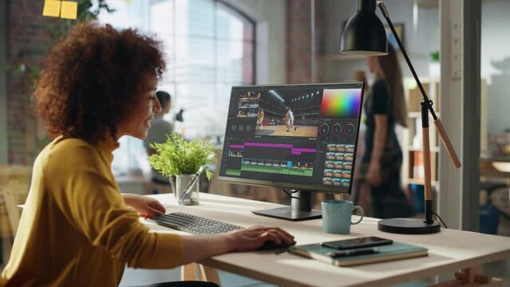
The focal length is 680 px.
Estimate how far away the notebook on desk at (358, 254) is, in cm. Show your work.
Opposite edges: (289, 252), (427, 249)
Actual size ≈ 33.8 cm
Size in pixels = √((427 − 289)² + (252 − 249)²) = 138 px
Depth = focal length × actual size ÷ size in pixels = 680 × 33.8 ÷ 138 = 166.6 cm
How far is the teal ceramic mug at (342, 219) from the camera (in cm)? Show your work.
Opposite edges: (321, 216), (364, 216)
Actual size ≈ 12.5 cm
Size in pixels = 364 − 321 = 43 px
Depth = focal length × actual size ÷ size in pixels = 680 × 12.5 ÷ 43 = 197.7 cm
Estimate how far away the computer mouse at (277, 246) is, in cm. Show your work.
Opposite edges: (257, 249), (295, 242)
Actual size ≈ 10.2 cm
Size in pixels = √((295 − 257)² + (249 − 242)²) = 39 px
Depth = focal length × actual size ÷ size in pixels = 680 × 10.2 ÷ 39 = 177.8 cm
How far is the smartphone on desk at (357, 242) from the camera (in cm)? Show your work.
Opposite edges: (323, 247), (388, 239)
Actual size ≈ 16.8 cm
Size in pixels = √((388 − 323)² + (247 − 239)²) = 65 px
Depth = focal length × actual size ÷ size in pixels = 680 × 16.8 ÷ 65 = 175.8 cm
